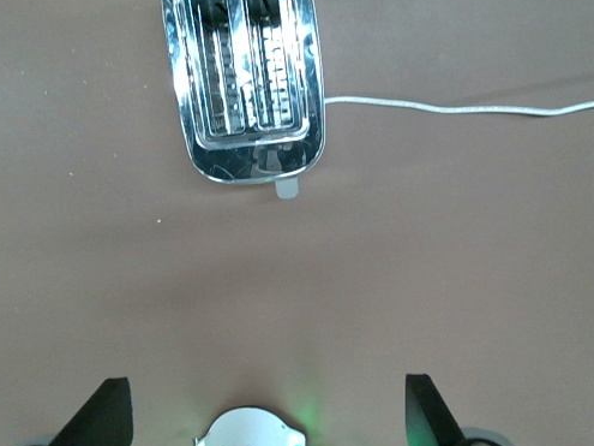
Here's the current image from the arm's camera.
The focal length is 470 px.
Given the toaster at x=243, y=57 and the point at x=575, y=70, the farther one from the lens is the point at x=575, y=70.
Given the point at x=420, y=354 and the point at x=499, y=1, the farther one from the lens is the point at x=420, y=354.
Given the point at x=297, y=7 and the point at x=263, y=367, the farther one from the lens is the point at x=263, y=367.
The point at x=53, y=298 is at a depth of 73 cm.
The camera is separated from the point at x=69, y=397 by 77 cm.
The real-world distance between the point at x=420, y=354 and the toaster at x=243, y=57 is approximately 53 cm.
